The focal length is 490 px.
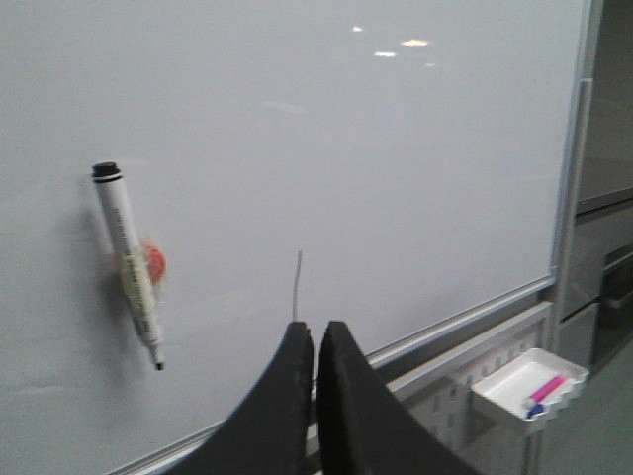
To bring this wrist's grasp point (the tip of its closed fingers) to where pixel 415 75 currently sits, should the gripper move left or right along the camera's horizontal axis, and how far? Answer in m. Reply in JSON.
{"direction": "right", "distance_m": 0.094}

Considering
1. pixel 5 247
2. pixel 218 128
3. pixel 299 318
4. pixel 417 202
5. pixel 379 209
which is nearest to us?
pixel 5 247

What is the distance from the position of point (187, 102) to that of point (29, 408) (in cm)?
20.4

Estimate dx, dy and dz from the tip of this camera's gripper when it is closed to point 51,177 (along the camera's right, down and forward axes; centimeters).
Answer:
(-14.6, -5.5, 15.5)

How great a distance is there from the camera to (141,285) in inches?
11.60

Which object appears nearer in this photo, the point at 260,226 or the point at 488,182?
the point at 260,226

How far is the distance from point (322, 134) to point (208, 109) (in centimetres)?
10.6

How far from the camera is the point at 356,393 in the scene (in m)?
0.082

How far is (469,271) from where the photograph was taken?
0.605m

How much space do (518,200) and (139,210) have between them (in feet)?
1.706

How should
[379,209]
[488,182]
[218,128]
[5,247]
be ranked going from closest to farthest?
[5,247]
[218,128]
[379,209]
[488,182]

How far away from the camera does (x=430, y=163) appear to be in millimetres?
507

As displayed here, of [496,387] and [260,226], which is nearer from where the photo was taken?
[260,226]

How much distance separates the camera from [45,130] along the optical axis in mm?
265

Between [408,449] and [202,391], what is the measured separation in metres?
0.327

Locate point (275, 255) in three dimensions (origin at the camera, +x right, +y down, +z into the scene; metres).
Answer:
(-0.033, 0.030, 0.387)

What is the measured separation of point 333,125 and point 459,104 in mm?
187

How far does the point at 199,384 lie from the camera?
0.360 metres

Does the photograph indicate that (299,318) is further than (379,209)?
No

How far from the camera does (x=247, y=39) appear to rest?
0.336 m

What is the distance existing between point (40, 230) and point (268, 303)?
17.6 cm

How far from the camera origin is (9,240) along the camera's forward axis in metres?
0.262

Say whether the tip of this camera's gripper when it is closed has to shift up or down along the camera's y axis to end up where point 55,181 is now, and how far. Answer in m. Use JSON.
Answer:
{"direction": "up", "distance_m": 0.053}

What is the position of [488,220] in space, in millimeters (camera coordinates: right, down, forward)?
(214, 3, 613)

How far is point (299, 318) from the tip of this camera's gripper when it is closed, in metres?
0.306

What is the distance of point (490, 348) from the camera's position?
69.5 centimetres

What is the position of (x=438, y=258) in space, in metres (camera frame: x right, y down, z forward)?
(0.138, 0.046, 0.553)
